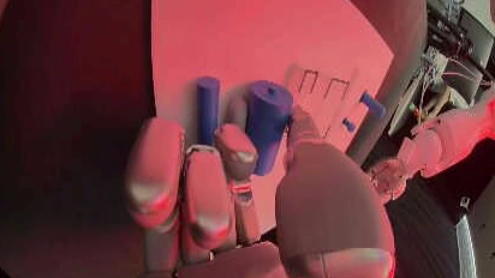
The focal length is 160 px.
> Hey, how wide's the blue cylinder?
1.1 inches
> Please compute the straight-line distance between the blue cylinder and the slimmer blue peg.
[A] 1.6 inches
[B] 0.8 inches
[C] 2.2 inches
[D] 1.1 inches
A
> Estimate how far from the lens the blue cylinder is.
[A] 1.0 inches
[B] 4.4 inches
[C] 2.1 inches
B
